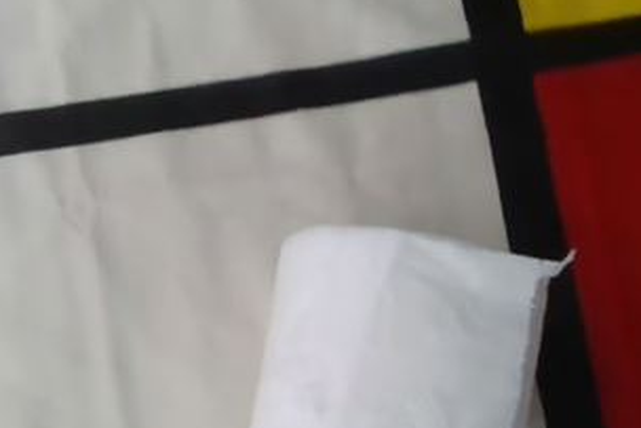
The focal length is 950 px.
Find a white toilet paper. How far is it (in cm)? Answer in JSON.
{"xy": [395, 395], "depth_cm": 33.8}
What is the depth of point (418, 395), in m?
0.338
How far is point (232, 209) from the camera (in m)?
0.448
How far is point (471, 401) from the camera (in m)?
0.339
